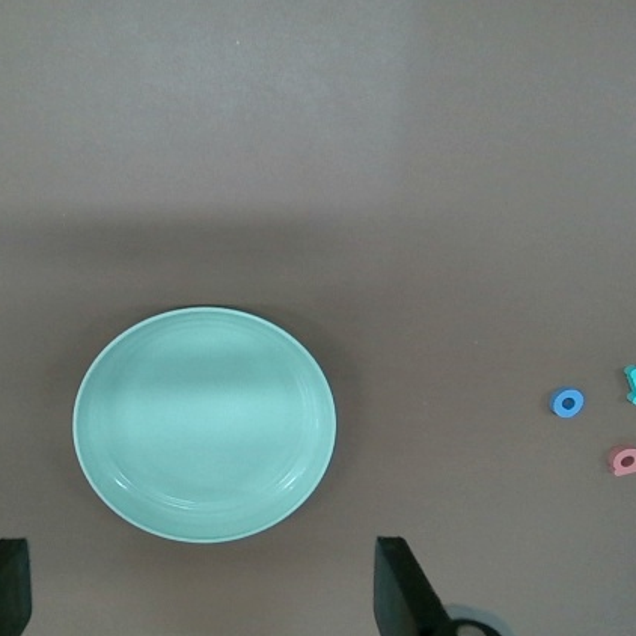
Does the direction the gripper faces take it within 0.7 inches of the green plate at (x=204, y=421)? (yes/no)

No

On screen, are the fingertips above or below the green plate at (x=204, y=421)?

The fingertips appear below the green plate at (x=204, y=421) in the photo.

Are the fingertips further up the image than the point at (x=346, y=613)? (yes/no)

Yes.

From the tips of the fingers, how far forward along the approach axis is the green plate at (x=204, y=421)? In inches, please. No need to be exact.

12 inches from the fingertips.

